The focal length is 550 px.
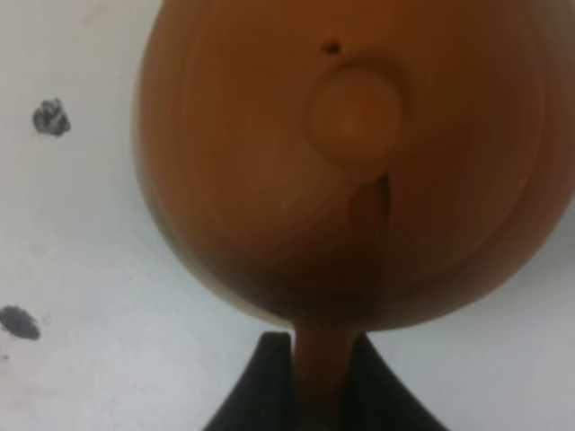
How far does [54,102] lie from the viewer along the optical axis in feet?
0.51

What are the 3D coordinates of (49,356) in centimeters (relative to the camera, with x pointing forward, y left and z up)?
(16.6, 7.2, -4.2)

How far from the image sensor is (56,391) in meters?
0.17

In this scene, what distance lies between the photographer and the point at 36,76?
0.15 meters

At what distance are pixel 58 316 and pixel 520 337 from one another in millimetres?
136

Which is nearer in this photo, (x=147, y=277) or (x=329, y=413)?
(x=329, y=413)

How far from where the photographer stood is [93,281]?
16.2 cm

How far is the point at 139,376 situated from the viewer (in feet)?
0.55

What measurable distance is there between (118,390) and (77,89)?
0.293 ft

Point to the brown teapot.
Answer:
(350, 153)

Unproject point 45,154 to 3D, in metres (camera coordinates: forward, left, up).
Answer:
(0.157, 0.069, 0.018)

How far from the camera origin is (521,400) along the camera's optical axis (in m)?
0.16

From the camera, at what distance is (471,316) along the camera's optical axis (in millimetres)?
161

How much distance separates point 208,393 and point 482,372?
82 mm

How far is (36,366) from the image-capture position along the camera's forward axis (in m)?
0.17

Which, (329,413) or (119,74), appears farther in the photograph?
(119,74)

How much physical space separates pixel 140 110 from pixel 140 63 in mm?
13
